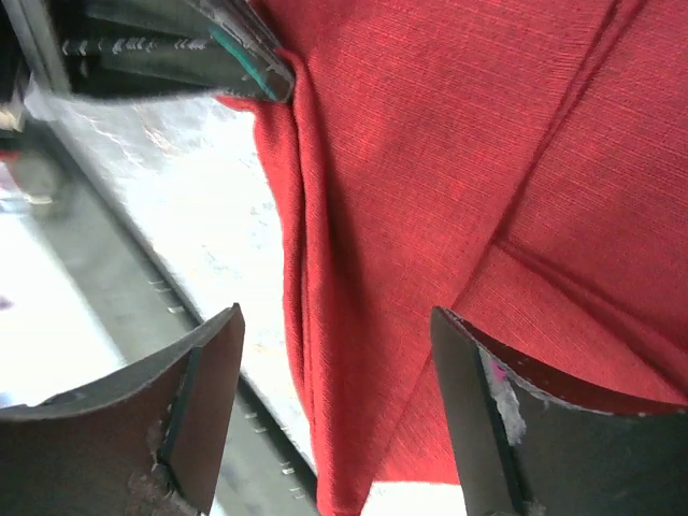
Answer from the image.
How far should you strafe to line up with the cloth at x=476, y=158?
1: 5.2 centimeters left
2: 5.2 centimeters right

2

Estimate depth: the cloth.
1: 15.4 centimeters
2: 27.1 centimeters

1

